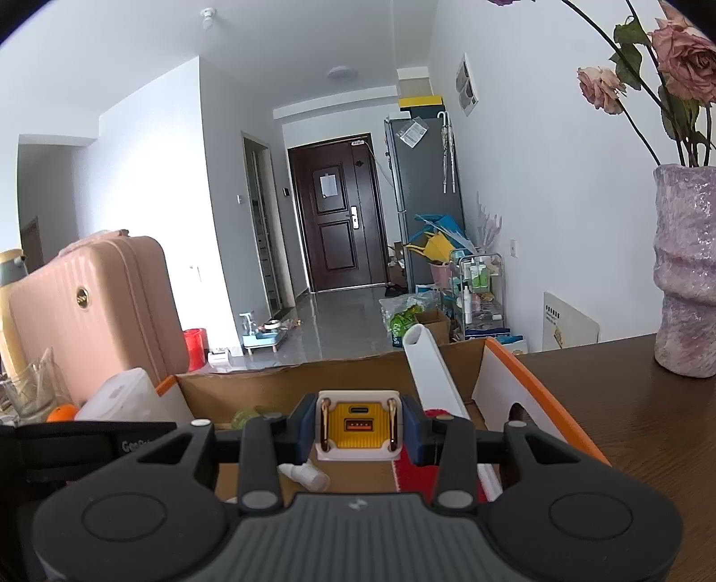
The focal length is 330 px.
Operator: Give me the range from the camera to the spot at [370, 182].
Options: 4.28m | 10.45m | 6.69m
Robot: 4.28m
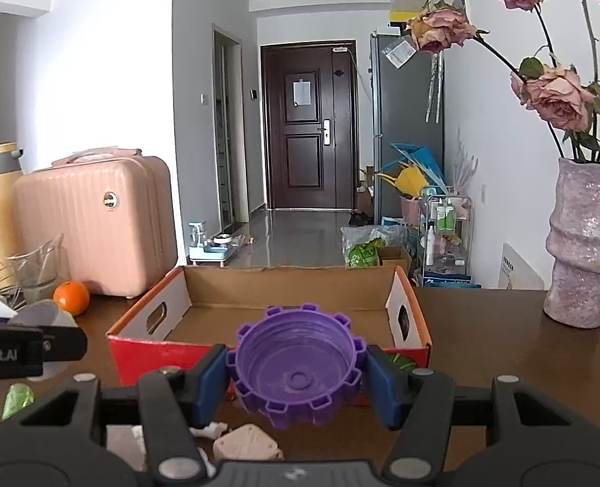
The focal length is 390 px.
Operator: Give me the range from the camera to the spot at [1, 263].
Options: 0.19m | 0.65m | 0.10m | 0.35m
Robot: 0.65m
